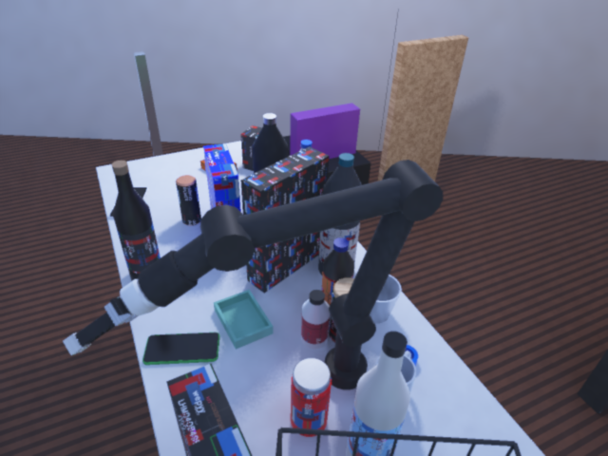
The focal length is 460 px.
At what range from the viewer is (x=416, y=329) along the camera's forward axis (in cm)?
98.2

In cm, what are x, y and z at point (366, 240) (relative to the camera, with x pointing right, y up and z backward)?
(35.6, -7.3, -261.6)

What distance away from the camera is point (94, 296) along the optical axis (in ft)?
7.276

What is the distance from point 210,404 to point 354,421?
227mm

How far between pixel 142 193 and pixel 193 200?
9.51 inches

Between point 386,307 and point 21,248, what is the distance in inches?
90.37

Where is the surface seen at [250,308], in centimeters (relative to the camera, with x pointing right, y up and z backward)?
(-11.9, -17.8, -101.2)

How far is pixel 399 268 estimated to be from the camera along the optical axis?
243.9 cm

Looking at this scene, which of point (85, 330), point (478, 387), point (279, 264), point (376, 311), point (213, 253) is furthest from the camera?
point (279, 264)

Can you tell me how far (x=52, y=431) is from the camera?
168.3 centimetres

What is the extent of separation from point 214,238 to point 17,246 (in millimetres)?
2405

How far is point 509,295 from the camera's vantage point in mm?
2299

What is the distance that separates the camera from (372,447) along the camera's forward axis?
26.55 inches

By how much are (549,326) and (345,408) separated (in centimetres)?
170.8

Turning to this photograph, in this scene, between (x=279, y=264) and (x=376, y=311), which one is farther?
(x=279, y=264)

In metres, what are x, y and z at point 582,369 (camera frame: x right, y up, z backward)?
(1.198, -0.606, -1.964)

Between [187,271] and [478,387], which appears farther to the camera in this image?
[478,387]

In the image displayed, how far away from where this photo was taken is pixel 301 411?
2.424 feet

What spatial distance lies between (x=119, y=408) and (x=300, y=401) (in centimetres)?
132.5

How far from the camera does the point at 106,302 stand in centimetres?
219.1

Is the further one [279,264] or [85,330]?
[279,264]

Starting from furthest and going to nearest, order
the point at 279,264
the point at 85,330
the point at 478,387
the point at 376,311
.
the point at 279,264 → the point at 376,311 → the point at 478,387 → the point at 85,330

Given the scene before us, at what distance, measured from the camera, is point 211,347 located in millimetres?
920
